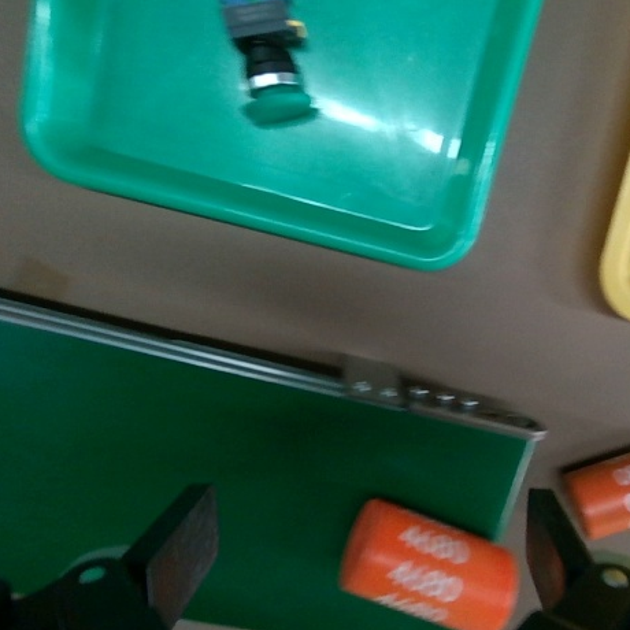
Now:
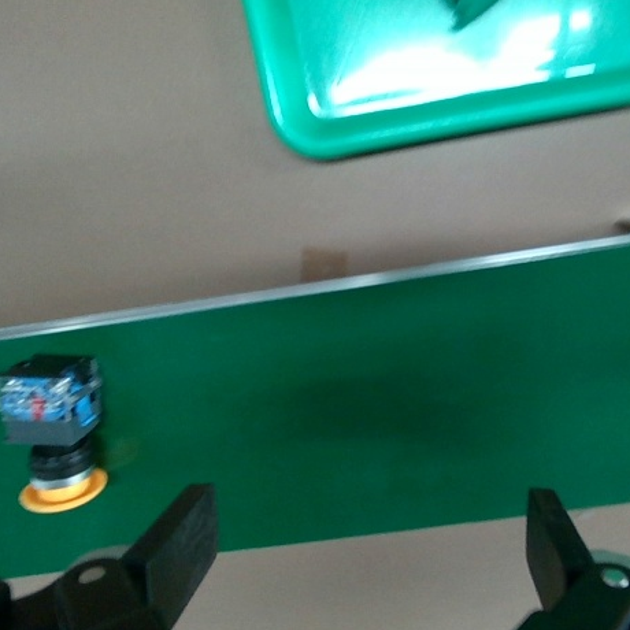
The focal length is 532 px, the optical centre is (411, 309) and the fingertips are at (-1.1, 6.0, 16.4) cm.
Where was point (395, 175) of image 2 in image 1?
[142, 227]
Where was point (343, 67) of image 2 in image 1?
[127, 106]
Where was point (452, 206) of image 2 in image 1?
[189, 279]
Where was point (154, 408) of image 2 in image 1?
out of view
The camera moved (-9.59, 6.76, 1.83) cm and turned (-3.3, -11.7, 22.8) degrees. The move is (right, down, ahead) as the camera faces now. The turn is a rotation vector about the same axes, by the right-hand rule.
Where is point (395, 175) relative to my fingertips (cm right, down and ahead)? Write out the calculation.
In image 1: (142, 227)
Lens distortion: small
Without the rotation = (142, 227) rotated by (3.3, 11.7, -22.8) degrees = (249, 286)
Parallax in x = 249 - 395 = -146 px
Pixels from centre = 249 - 411 = -162 px
Depth = (focal length * move right - pixels from centre * move ahead) / parallax = (532 * (-9.59) - (-162) * 1.83) / (-146) = (-5101.88 - (-296.46)) / (-146) = -4805.42 / (-146) = 32.9 cm
Right of the camera = (x - centre x) * depth / focal length = (395 - 411) * 32.9 / 532 = -1.0 cm
Down from the camera = (y - centre y) * depth / focal length = (175 - 309) * 32.9 / 532 = -8.3 cm
Offset = (right, down, depth) - fingertips = (-1.0, -8.3, 32.9) - (-1.1, 6.0, 16.4) = (0.1, -14.3, 16.5) cm
Between the fingers? no
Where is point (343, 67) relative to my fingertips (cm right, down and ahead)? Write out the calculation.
In image 1: (127, 106)
Lens distortion: small
Without the rotation = (127, 106) rotated by (3.3, 11.7, -22.8) degrees = (193, 189)
Parallax in x = 193 - 343 = -150 px
Pixels from centre = 193 - 411 = -218 px
Depth = (focal length * move right - pixels from centre * move ahead) / parallax = (532 * (-9.59) - (-218) * 1.83) / (-150) = (-5101.88 - (-398.94)) / (-150) = -4702.94 / (-150) = 31.4 cm
Right of the camera = (x - centre x) * depth / focal length = (343 - 411) * 31.4 / 532 = -4.0 cm
Down from the camera = (y - centre y) * depth / focal length = (67 - 309) * 31.4 / 532 = -14.3 cm
Offset = (right, down, depth) - fingertips = (-4.0, -14.3, 31.4) - (-1.1, 6.0, 16.4) = (-2.9, -20.3, 15.0) cm
Between the fingers? no
